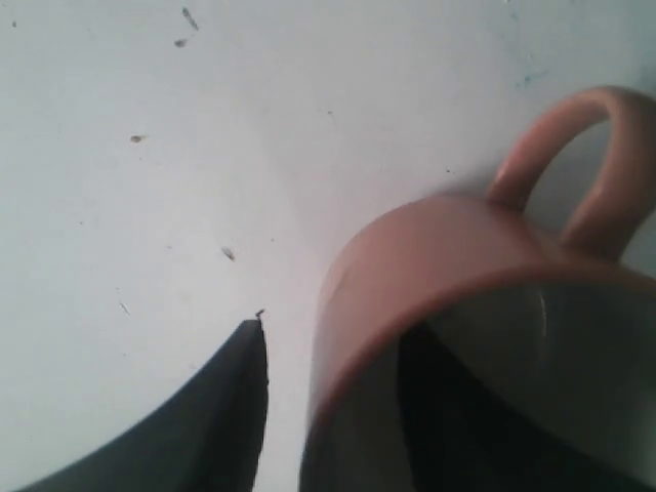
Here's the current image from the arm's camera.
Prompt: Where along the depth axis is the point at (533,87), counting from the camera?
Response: About 15.7 centimeters.

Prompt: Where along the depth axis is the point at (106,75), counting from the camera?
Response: About 16.3 centimeters.

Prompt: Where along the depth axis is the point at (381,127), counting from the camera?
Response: About 16.1 centimeters.

